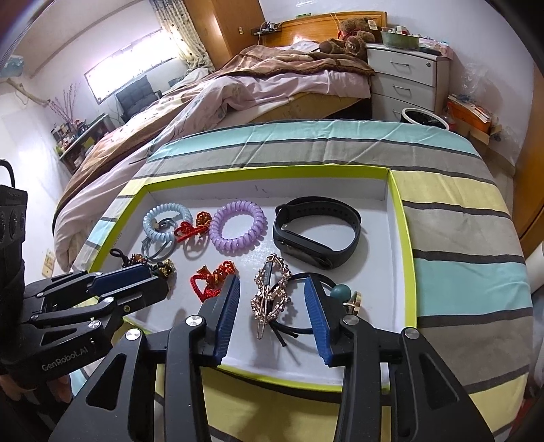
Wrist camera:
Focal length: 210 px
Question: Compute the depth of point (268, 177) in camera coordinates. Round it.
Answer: 7 in.

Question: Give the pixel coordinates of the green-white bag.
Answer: Not in the image.

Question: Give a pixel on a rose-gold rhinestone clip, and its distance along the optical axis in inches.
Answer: (272, 292), 5 in

